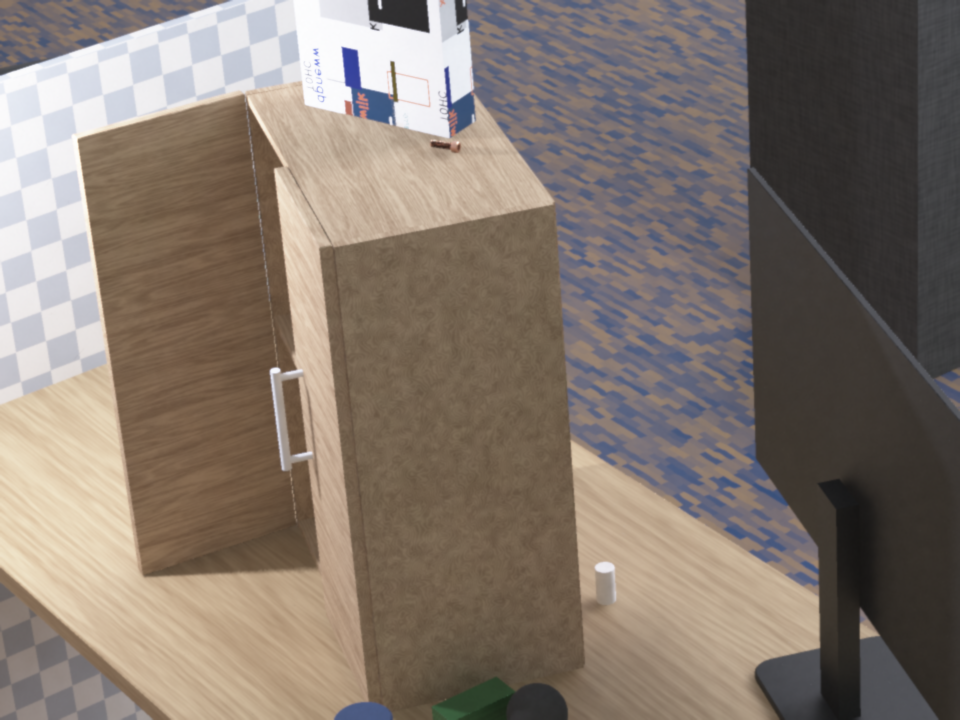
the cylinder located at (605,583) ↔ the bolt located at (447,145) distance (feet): 1.9
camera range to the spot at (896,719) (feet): 10.4
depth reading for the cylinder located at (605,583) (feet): 11.2
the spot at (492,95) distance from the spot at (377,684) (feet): 12.3
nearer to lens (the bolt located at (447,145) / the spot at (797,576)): bolt located at (447,145)
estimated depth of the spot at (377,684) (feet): 10.7
